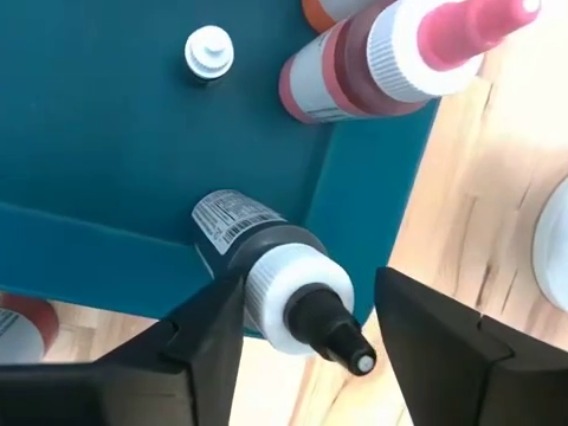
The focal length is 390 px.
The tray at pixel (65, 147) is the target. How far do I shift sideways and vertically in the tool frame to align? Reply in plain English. It's 4.1 in to the left and 0.9 in up in the gripper's frame.
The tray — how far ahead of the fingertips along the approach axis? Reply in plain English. 3.0 in along the approach axis.
